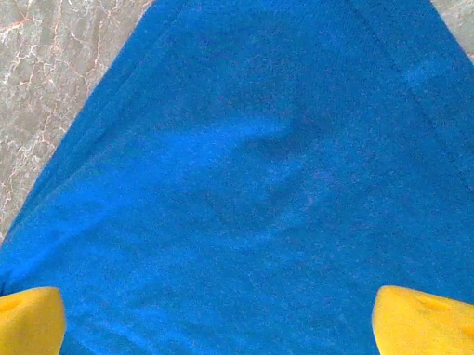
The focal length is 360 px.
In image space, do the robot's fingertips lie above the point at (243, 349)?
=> Yes.
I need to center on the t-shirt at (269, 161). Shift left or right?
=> Horizontally, the t-shirt at (269, 161) is offset from the gripper to the right.
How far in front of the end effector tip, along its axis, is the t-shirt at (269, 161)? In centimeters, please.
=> Depth-wise, along the approach, the t-shirt at (269, 161) lies in front of the fingers by 6.7cm.
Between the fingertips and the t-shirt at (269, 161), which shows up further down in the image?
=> The fingertips are further down in the image.
